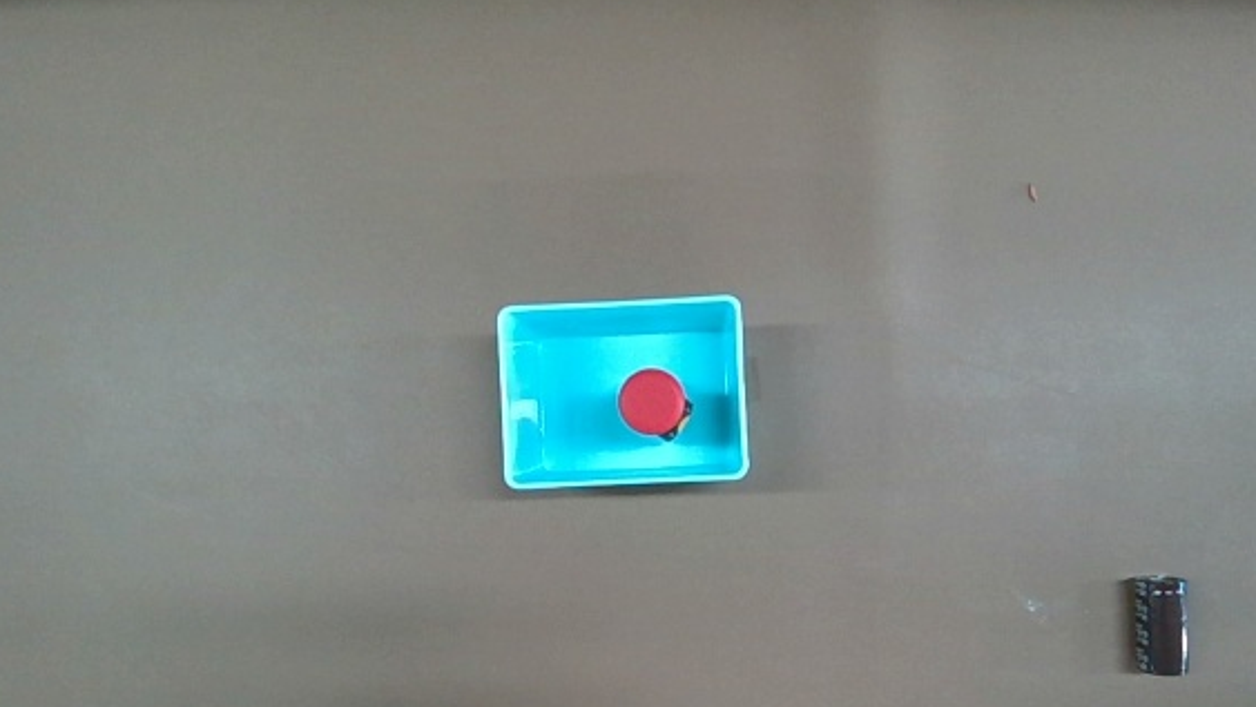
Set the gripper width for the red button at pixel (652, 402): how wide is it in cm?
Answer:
4.0 cm.
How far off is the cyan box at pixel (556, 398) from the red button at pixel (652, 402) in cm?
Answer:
10.5 cm.
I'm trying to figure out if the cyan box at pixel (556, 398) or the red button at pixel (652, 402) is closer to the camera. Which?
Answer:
The red button.
